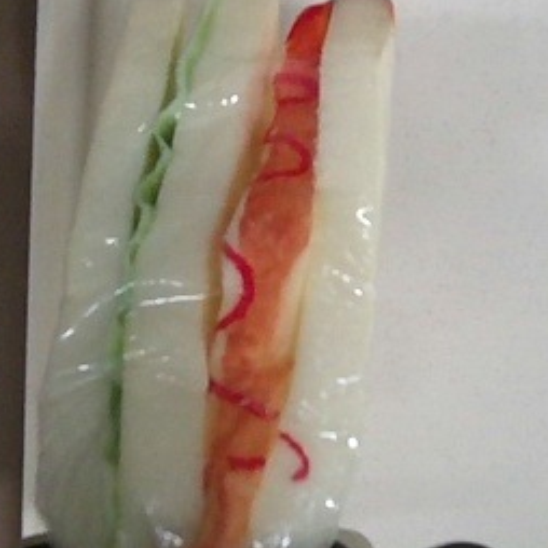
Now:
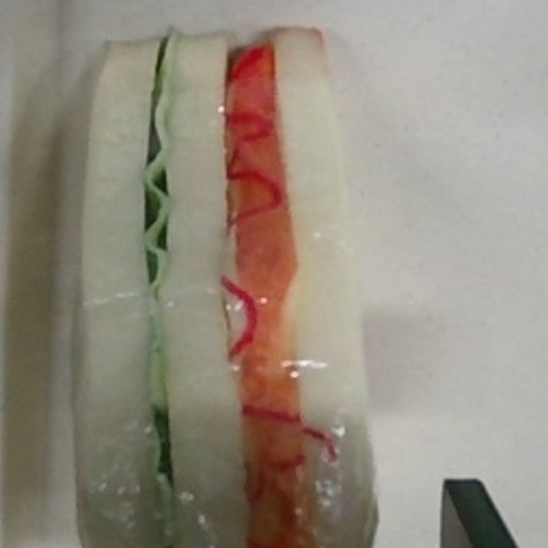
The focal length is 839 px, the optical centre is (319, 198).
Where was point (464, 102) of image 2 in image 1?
[460, 111]
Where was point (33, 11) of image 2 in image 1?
[67, 30]
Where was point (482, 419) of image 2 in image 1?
[478, 406]
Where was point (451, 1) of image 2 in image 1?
[447, 18]
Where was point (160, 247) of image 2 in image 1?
moved
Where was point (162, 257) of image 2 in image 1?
moved
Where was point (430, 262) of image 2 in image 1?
[429, 258]
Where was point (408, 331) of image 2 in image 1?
[410, 323]
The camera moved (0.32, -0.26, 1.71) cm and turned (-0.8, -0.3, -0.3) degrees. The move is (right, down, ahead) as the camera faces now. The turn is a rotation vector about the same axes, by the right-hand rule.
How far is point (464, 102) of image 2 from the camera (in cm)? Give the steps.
In image 1: (460, 111)
Lens distortion: small
Without the rotation = (460, 111) rotated by (0.8, 0.3, 0.3) degrees = (465, 100)
Disparity in y = 100 - 102 = -2 px, too small to triangulate
Estimated depth ≈ 19.3 cm
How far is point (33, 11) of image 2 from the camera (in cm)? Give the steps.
In image 1: (67, 30)
Lens distortion: small
Without the rotation = (67, 30) rotated by (0.8, 0.3, 0.3) degrees = (72, 17)
Disparity in x = 72 - 33 = 39 px
Pixels from centre = 72 - 319 = -247 px
Depth = (focal length × move right - pixels from centre × move ahead) / disparity = (839 × 0.32 - (-247) × 1.71) / 39 = (268.48 - (-422.37)) / 39 = 690.85 / 39 = 17.7 cm
